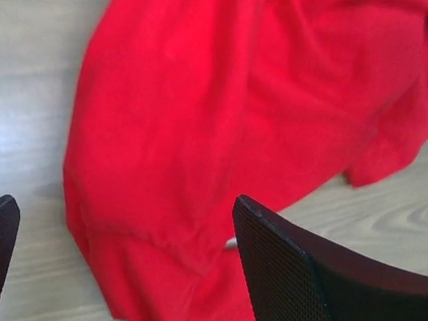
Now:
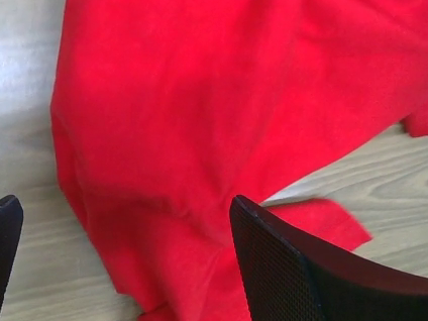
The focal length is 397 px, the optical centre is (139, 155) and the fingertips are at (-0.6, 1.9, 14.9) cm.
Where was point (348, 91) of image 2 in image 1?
[293, 151]
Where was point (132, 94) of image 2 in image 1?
[124, 154]
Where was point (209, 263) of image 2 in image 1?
[187, 289]
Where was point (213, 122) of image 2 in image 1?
[187, 175]
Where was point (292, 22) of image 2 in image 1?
[242, 100]
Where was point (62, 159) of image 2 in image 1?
[70, 205]
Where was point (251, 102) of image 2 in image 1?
[215, 160]
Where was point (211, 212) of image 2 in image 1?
[187, 244]
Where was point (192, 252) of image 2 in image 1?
[173, 279]
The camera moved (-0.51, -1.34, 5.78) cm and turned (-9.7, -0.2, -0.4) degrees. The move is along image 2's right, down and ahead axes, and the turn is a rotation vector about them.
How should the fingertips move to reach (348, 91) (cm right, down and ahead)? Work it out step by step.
Same point in image 1: (293, 151)
Lens distortion: small
Corrected for the turn = (293, 151) rotated by (9.7, 0.2, 0.4) degrees = (297, 84)
Shift in x = 297 − 348 = -51 px
Pixels from centre = 297 − 139 = 158 px
Depth = (focal length × move right − pixels from centre × move ahead) / shift = (397 × (-0.51) − 158 × 5.78) / (-51) = (-202.47 − 913.24) / (-51) = -1115.71 / (-51) = 21.9 cm
Right of the camera = (x − centre x) × depth / focal length = (348 − 139) × 21.9 / 397 = 11.5 cm
Down from the camera = (y − centre y) × depth / focal length = (91 − 155) × 21.9 / 397 = -3.5 cm
From the fingertips = (right, down, depth) − fingertips = (11.5, -3.5, 21.9) − (-0.6, 1.9, 14.9) = (12.1, -5.4, 7.0) cm
If I closed now, would that point be between the fingertips? no
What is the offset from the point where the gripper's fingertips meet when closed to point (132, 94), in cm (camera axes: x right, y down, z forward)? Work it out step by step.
Same point in image 1: (124, 154)
Lens distortion: small
Corrected for the turn = (124, 154) rotated by (9.7, 0.2, 0.4) degrees = (125, 86)
Shift in y = 86 − 94 = -8 px, too small to triangulate
Estimated depth ≈ 18.6 cm
Right of the camera = (x − centre x) × depth / focal length = (132 − 139) × 18.6 / 397 = -0.3 cm
Down from the camera = (y − centre y) × depth / focal length = (94 − 155) × 18.6 / 397 = -2.9 cm
From the fingertips = (right, down, depth) − fingertips = (-0.3, -2.9, 18.6) − (-0.6, 1.9, 14.9) = (0.3, -4.8, 3.7) cm
If I closed now, would that point be between the fingertips? no
